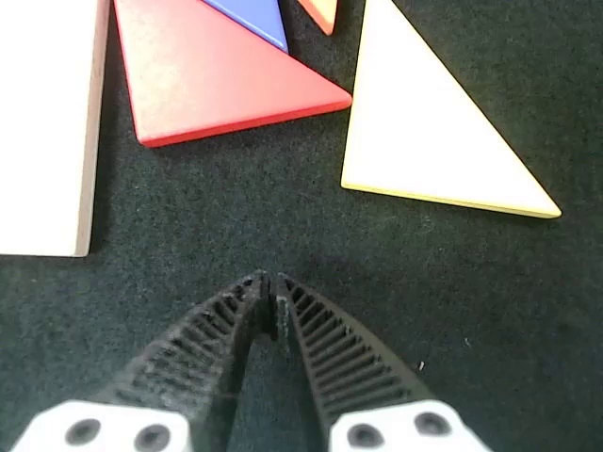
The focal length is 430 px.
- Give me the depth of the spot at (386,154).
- 0.14 meters
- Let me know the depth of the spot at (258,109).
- 0.14 meters
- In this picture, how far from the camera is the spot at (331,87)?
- 0.14 meters
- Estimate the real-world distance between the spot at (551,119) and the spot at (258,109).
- 0.10 meters
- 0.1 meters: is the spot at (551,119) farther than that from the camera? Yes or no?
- yes
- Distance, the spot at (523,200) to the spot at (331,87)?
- 0.07 meters
